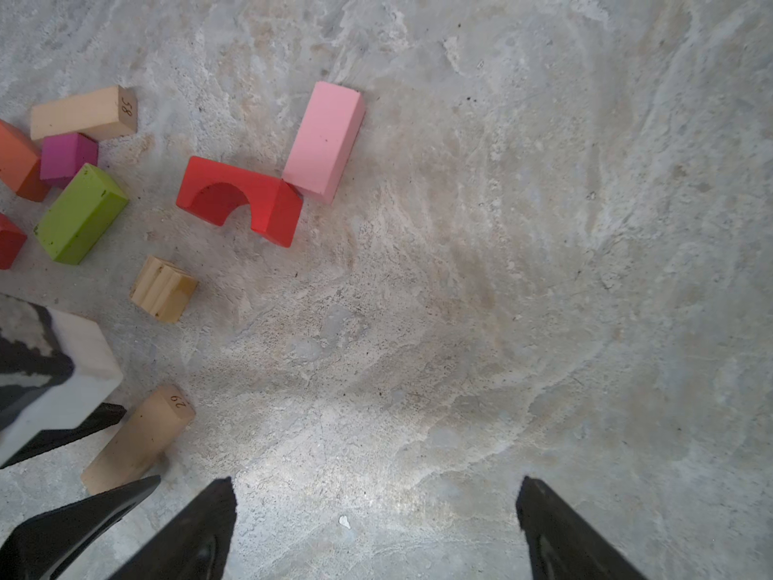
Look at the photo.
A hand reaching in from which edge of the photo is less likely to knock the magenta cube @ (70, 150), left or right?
right
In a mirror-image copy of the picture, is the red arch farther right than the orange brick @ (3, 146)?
no
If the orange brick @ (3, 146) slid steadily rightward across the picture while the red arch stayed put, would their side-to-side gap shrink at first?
yes
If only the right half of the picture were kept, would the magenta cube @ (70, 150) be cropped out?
yes
